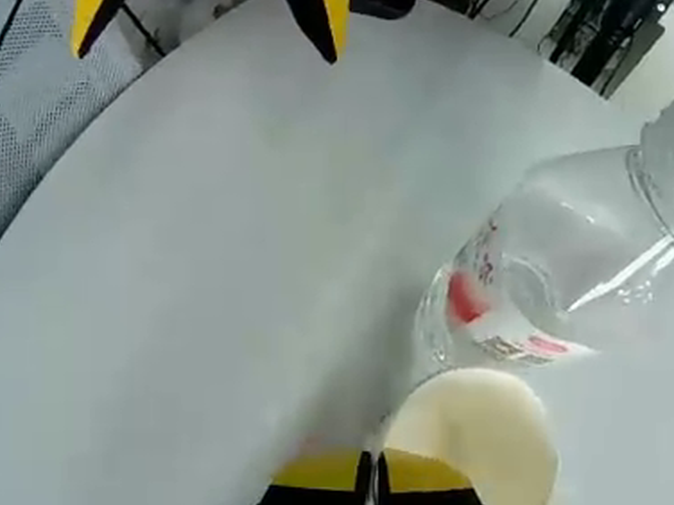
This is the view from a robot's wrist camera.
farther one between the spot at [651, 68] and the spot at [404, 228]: The spot at [651, 68]
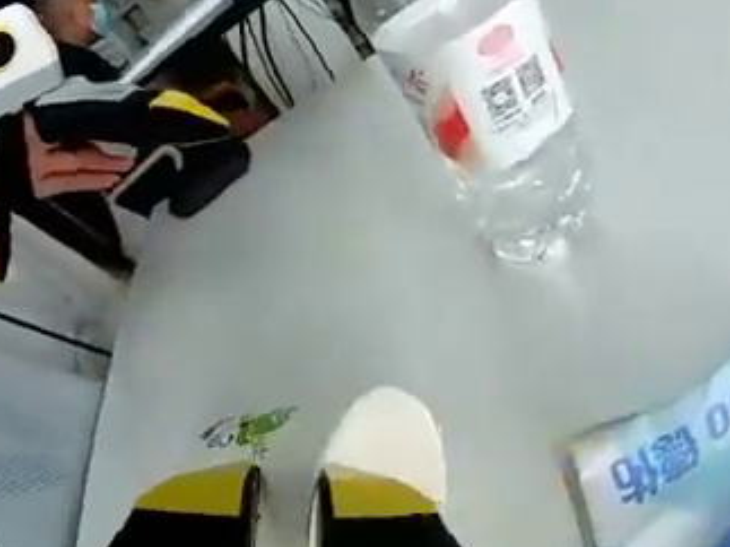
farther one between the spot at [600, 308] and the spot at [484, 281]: The spot at [484, 281]
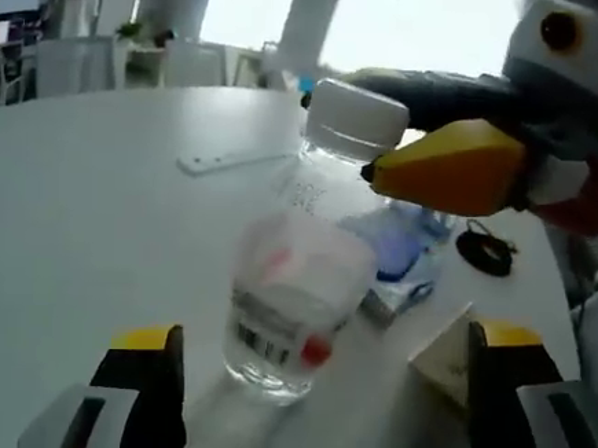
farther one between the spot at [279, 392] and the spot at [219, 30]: The spot at [219, 30]
